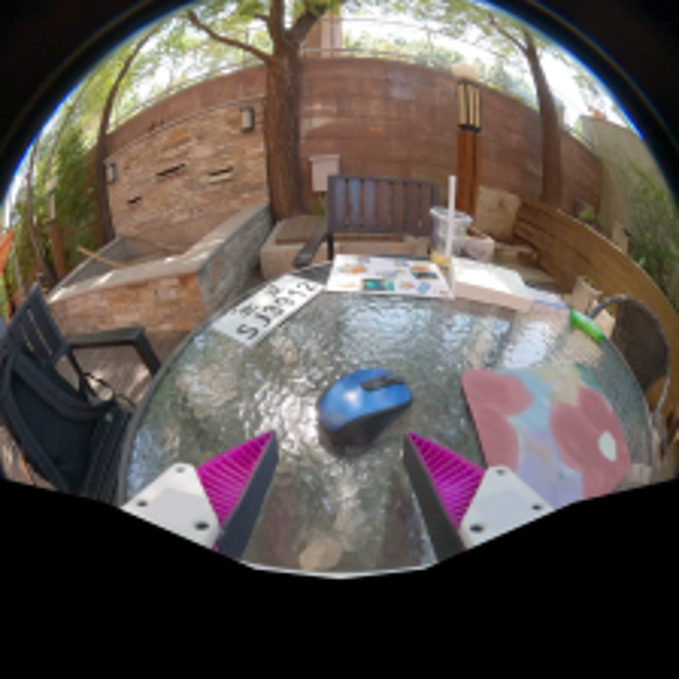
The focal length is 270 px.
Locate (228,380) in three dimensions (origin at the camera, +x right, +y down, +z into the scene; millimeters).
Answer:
(-123, 46, 273)

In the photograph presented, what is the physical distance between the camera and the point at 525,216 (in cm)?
261.3

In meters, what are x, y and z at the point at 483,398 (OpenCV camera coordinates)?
(0.151, 0.063, 0.246)

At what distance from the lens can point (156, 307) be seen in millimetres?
1437

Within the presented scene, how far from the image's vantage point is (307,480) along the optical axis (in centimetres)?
19.0

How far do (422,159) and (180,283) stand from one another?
9.789ft

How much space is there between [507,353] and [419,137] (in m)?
3.318

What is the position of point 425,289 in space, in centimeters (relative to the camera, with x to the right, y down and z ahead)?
(14.3, -8.2, 42.2)

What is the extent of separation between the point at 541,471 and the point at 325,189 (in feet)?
10.352

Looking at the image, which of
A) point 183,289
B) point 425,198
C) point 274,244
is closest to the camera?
point 425,198

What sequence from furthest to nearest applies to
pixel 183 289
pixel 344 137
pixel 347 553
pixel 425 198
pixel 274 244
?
pixel 344 137 > pixel 274 244 > pixel 183 289 > pixel 425 198 > pixel 347 553

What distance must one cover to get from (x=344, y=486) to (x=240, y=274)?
2084 mm

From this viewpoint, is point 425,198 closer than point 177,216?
Yes

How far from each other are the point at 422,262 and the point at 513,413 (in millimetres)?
376

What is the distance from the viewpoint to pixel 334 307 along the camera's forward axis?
383 millimetres

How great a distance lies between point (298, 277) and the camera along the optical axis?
0.456 metres

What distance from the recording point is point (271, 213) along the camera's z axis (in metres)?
2.753

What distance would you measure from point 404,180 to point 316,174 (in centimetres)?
209.0

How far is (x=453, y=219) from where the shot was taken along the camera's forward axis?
43.5 centimetres

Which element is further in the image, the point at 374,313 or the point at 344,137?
the point at 344,137

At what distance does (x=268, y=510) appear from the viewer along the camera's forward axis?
0.167 m

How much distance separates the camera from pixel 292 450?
21.1 centimetres

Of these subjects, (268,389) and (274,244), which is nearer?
(268,389)
